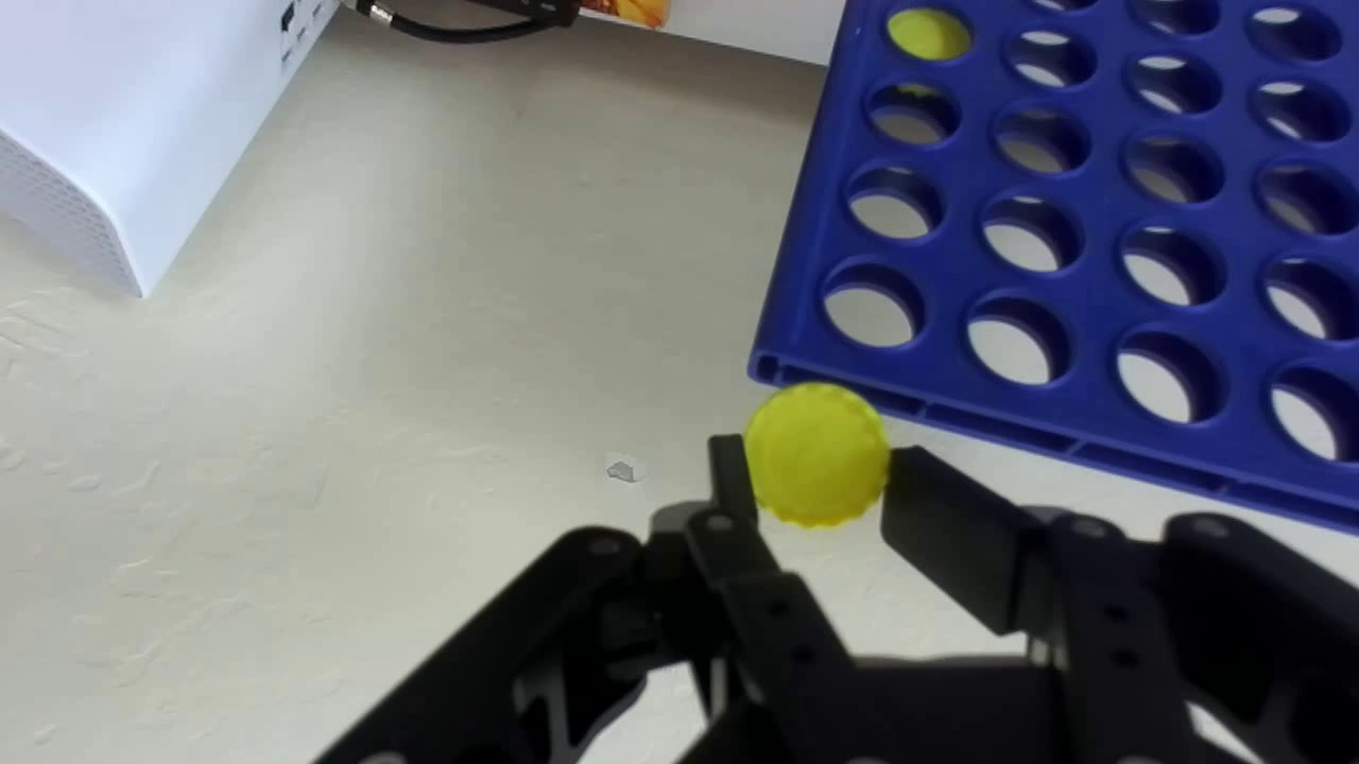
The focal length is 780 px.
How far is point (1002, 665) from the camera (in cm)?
9.5
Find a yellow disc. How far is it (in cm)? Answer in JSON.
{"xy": [819, 449], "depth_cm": 16.5}
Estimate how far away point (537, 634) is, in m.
0.097
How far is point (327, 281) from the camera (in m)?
0.391
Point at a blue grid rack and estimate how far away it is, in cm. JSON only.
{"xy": [1134, 131], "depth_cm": 21.5}
